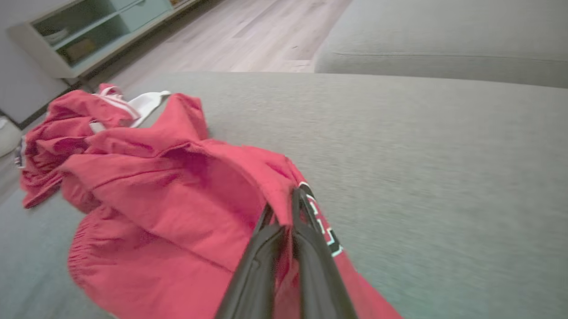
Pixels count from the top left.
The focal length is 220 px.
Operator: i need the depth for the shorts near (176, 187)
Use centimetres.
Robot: 17.5 centimeters
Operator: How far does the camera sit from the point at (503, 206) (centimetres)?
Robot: 14.1 centimeters
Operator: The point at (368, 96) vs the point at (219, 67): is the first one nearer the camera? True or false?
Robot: true
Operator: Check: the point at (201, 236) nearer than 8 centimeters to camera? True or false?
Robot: false
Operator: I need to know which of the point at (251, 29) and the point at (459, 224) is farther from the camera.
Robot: the point at (251, 29)
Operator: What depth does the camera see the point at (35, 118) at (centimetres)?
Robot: 162.0 centimeters
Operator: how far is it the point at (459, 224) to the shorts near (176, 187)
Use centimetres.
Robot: 20.3 centimeters
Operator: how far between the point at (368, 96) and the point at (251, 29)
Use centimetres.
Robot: 169.9 centimeters
